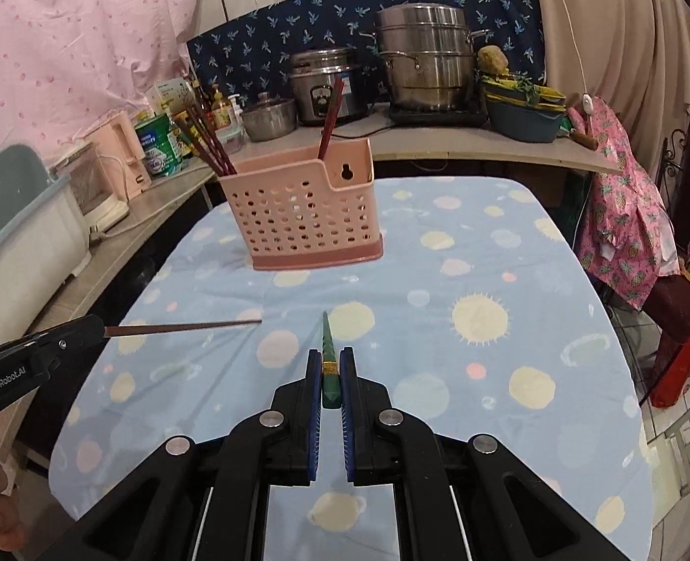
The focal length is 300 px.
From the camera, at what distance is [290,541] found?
0.537 feet

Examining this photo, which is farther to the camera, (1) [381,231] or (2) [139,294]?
(2) [139,294]

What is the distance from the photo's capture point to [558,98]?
508 mm

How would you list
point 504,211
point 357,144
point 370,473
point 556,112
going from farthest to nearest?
point 556,112, point 504,211, point 357,144, point 370,473

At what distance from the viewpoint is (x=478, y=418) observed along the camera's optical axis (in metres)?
0.22

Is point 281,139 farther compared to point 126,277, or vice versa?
point 281,139

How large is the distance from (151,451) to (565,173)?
103.1 centimetres

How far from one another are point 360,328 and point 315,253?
0.13 metres

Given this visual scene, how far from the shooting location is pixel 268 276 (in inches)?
15.98

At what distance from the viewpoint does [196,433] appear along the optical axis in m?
0.24

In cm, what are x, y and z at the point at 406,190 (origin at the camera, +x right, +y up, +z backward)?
(11.3, 16.4, -53.2)

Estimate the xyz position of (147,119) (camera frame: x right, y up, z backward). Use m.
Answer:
(-0.651, 0.543, -0.750)

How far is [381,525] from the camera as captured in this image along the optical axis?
16.8 centimetres

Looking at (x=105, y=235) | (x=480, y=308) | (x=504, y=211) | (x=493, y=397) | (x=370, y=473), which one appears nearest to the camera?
(x=370, y=473)

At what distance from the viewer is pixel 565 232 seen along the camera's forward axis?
76.6 centimetres

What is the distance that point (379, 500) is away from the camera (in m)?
0.18

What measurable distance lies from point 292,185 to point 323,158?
6.6 cm

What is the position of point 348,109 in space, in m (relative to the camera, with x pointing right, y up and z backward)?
(0.016, 0.541, -0.852)

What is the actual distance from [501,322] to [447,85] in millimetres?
686

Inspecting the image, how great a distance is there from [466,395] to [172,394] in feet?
0.99

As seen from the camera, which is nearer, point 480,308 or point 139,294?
point 480,308

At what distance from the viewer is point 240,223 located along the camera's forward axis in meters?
0.38

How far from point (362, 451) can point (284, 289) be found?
323 millimetres
